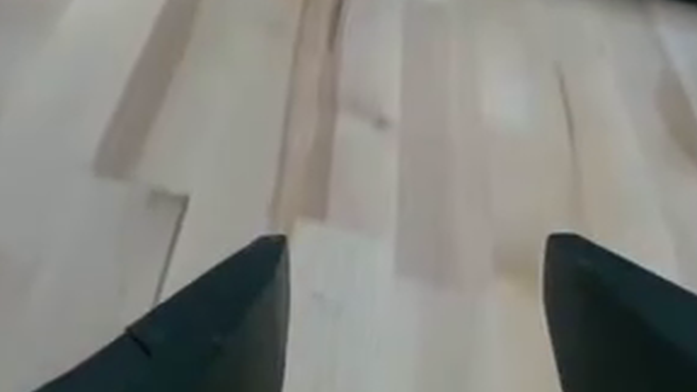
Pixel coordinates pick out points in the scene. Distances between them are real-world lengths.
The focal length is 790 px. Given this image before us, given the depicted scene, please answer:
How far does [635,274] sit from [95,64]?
0.32m

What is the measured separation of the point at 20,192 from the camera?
305 mm

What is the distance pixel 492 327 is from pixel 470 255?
0.04m

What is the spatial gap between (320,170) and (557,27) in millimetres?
216

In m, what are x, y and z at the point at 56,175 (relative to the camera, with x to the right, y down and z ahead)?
(-0.117, -0.009, 0.315)

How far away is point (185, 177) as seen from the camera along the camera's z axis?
1.080 feet

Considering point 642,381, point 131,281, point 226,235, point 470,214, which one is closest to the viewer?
point 642,381

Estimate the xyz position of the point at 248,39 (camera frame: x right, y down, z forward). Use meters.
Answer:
(-0.052, -0.082, 0.404)

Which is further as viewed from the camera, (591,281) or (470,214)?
(470,214)

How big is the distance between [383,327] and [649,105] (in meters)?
0.24

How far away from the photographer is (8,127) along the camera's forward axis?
0.33 m

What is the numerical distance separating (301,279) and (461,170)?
105 millimetres

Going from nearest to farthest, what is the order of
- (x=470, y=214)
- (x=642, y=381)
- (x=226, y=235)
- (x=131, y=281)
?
1. (x=642, y=381)
2. (x=131, y=281)
3. (x=226, y=235)
4. (x=470, y=214)

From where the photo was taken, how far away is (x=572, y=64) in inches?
18.00

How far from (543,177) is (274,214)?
13.6 centimetres

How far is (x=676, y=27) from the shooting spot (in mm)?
517

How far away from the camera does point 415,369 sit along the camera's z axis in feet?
0.95

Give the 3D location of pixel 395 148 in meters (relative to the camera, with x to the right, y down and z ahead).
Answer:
(0.022, -0.023, 0.372)

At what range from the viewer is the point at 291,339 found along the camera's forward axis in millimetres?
288

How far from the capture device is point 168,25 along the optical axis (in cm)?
39.9

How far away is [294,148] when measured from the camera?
1.170ft

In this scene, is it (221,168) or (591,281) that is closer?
(591,281)

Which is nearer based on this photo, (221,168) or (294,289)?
(294,289)
